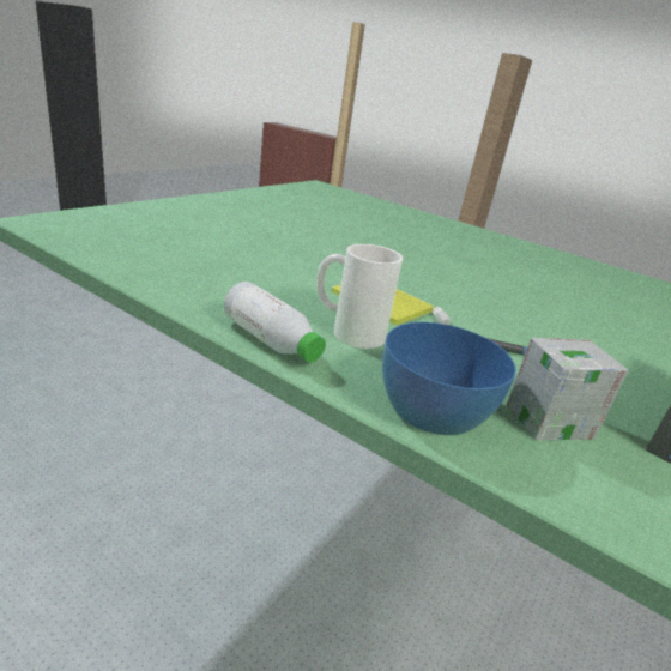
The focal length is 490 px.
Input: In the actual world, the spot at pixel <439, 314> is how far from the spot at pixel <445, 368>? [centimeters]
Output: 16
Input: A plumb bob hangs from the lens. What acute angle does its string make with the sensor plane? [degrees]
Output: 28
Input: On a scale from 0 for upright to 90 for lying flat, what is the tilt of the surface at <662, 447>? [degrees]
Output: 0
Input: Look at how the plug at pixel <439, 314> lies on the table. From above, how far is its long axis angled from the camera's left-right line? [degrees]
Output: 82
